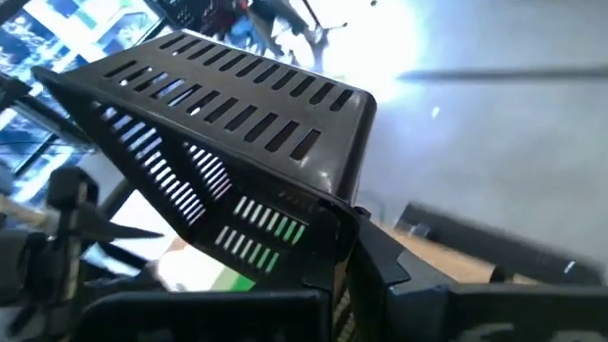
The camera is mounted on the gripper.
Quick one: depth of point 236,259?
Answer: 20.1 cm.
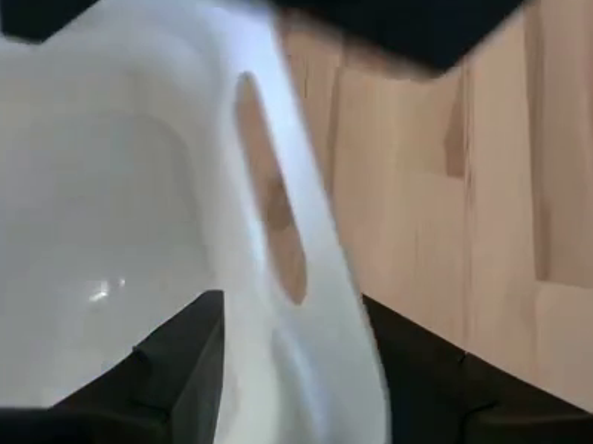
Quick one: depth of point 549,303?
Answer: 30.3 cm.
